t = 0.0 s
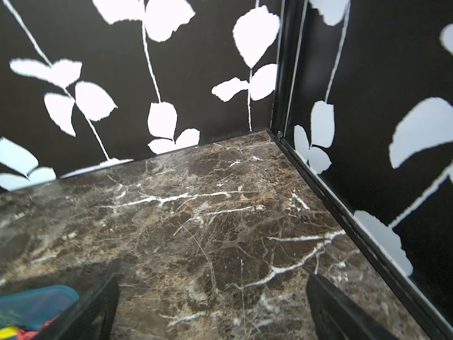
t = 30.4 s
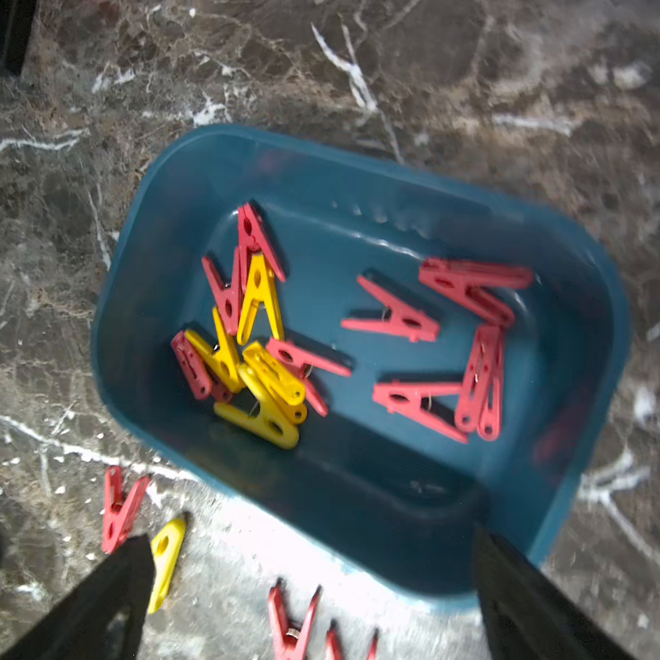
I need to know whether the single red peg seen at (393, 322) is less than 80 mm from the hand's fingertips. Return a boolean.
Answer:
false
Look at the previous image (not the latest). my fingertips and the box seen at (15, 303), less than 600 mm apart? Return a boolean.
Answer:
true
